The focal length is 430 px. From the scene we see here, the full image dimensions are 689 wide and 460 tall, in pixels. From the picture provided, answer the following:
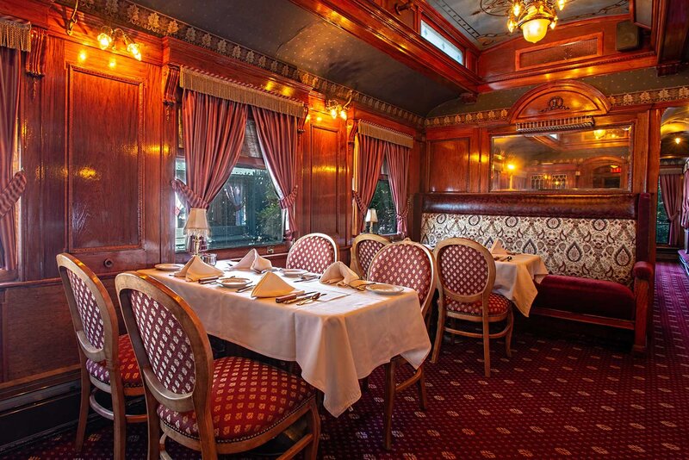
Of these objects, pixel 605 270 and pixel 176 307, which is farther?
pixel 605 270

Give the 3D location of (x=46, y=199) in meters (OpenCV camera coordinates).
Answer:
(-1.95, -0.20, 2.81)

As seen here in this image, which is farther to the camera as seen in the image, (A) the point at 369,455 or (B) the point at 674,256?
(B) the point at 674,256

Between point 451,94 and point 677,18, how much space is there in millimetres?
2826

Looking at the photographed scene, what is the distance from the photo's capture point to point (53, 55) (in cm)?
282

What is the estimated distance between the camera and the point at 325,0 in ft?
11.6

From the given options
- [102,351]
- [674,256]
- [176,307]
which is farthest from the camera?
[674,256]

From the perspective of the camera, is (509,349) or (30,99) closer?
(30,99)

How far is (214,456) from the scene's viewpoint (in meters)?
1.56

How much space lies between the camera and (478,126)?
246 inches

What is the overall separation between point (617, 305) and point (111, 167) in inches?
188

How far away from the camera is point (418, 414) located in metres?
2.81

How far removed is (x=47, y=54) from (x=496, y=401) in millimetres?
3821

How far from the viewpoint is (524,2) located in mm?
4066

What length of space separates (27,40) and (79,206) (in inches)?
42.0

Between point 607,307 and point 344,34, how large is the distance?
3.84 meters

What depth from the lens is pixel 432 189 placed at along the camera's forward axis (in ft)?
22.1

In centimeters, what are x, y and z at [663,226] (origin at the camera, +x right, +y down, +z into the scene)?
(981, -12, 1320)

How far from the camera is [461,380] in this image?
3396 millimetres

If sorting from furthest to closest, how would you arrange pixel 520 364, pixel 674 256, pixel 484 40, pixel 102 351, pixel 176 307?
pixel 674 256, pixel 484 40, pixel 520 364, pixel 102 351, pixel 176 307

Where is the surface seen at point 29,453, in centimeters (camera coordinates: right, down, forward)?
(-173, 123, 237)

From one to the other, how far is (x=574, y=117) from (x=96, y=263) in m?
5.51

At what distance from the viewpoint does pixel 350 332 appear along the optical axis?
2.02 m
